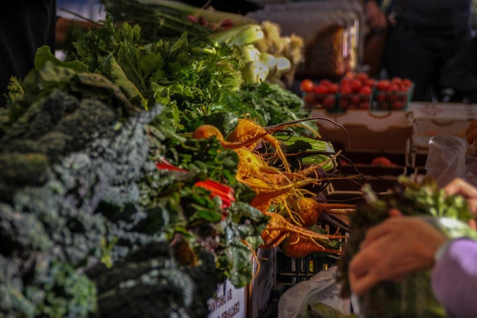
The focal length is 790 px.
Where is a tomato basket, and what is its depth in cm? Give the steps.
Position in the image: (392, 100)
Edges: (372, 104), (412, 96)
Apparent size = √((412 - 372)² + (104 - 96)²) = 41 px
Actual size ≈ 13.7 cm
Distance from the camera = focal length · actual size / apparent size = 790 · 13.7 / 41 = 264.0 cm
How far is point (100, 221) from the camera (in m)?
1.21
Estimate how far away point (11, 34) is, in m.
1.75
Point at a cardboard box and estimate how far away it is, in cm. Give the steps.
Position in the image: (367, 130)
Edges: (318, 126), (411, 134)
Apparent size = √((411 - 318)² + (134 - 126)²) = 93 px
Actual size ≈ 26.1 cm
Distance from the camera = focal length · actual size / apparent size = 790 · 26.1 / 93 = 221.7 cm
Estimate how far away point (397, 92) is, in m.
2.65
